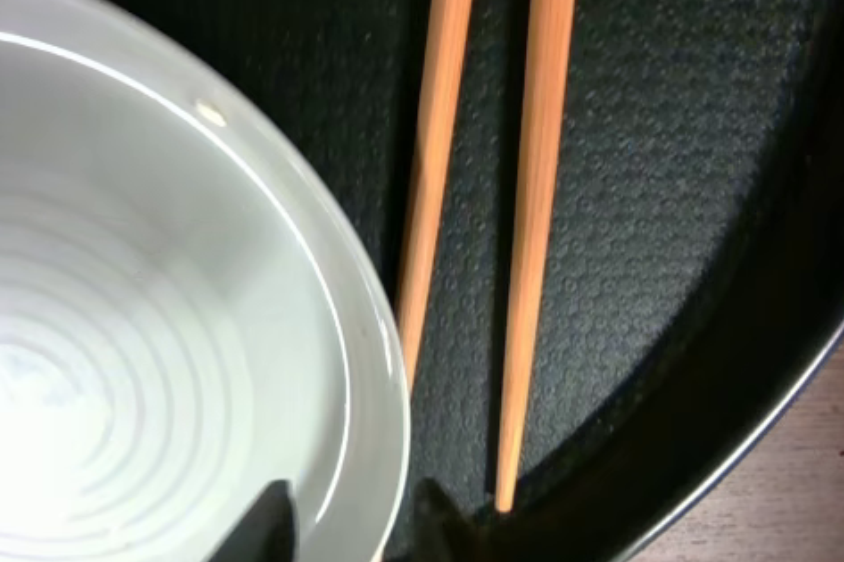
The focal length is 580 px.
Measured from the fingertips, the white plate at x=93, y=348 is 78 millimeters away.
